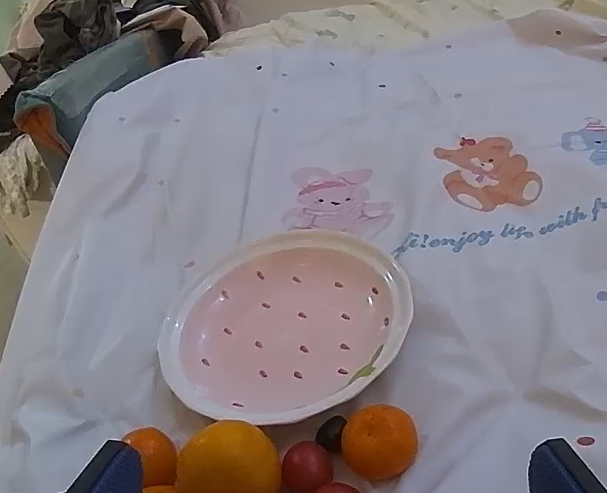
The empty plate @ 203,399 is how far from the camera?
31 centimeters.
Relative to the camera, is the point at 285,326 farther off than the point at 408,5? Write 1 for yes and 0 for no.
0
